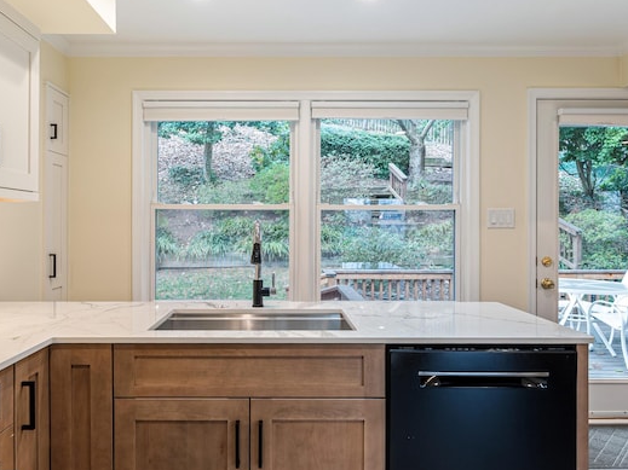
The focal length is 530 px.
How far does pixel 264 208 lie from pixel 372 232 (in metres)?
0.71

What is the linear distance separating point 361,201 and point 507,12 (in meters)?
1.35

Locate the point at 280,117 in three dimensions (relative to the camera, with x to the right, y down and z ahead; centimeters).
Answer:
(-21, -73, 329)

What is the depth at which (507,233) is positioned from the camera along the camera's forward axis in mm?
3308

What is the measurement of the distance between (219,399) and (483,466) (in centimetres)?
89

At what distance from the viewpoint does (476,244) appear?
10.8ft

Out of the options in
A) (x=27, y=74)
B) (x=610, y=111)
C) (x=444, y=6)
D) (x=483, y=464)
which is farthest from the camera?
(x=610, y=111)

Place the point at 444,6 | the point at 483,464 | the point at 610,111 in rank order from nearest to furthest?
1. the point at 483,464
2. the point at 444,6
3. the point at 610,111

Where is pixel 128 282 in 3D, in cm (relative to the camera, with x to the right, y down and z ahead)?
(-116, 30, 331)

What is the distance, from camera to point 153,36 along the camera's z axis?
3.16 meters

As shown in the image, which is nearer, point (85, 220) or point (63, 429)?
point (63, 429)

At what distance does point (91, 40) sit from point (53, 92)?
41cm

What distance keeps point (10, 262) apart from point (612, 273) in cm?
351

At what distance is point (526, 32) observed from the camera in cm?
307

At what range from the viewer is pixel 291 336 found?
173 centimetres

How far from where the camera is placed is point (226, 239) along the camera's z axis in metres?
3.40

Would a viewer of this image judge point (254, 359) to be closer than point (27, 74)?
Yes

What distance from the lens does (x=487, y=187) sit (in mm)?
3312

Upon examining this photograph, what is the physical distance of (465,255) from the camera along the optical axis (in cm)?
335

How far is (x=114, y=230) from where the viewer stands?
10.8 feet

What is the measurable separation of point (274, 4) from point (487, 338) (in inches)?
78.5

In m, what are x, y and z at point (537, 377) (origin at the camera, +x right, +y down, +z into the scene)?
(0.74, 0.47, 1.72)

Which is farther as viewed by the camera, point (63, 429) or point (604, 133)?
point (604, 133)
